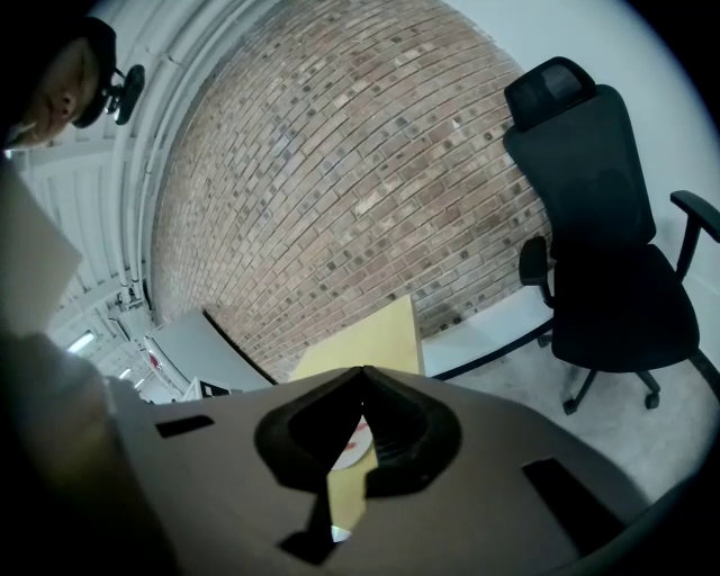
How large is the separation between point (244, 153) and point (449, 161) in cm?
95.4

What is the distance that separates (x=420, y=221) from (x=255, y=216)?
0.806m

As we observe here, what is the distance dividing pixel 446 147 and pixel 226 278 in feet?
4.733

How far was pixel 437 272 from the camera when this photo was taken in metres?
0.722

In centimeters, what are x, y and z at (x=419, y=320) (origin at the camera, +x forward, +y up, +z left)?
(84.3, -19.9, -29.7)

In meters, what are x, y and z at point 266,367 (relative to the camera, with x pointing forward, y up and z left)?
(1.380, -0.809, 0.904)

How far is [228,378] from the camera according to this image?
110.0 centimetres

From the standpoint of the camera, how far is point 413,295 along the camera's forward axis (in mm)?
791

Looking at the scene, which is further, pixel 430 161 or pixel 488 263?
pixel 488 263

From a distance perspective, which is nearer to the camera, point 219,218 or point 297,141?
point 297,141

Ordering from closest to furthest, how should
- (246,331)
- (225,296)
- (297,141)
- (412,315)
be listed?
(412,315) < (297,141) < (225,296) < (246,331)

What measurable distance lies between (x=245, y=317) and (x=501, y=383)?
66.96 inches

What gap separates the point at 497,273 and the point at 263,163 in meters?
1.217

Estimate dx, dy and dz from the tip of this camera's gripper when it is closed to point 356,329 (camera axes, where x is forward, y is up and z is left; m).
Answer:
(0.537, -0.131, 0.015)

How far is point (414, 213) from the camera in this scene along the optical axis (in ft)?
2.100

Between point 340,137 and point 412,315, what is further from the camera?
point 340,137

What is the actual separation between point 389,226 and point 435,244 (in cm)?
20.9

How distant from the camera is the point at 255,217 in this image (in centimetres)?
77.5

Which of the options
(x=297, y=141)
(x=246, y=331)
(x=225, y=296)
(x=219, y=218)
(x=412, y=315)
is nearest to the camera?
(x=412, y=315)

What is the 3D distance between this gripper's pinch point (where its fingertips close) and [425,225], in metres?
0.669

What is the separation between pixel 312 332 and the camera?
1.032m

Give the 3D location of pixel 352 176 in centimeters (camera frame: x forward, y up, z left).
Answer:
(62.2, 42.9, 3.7)

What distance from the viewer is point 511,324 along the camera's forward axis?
69.5 centimetres

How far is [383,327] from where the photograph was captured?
0.514m

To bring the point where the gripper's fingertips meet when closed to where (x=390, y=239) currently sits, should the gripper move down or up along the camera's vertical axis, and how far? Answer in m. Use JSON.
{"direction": "up", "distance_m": 0.235}

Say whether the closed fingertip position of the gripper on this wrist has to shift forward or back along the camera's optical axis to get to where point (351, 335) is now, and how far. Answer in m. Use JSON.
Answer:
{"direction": "forward", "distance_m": 0.511}

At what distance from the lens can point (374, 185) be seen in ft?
2.047
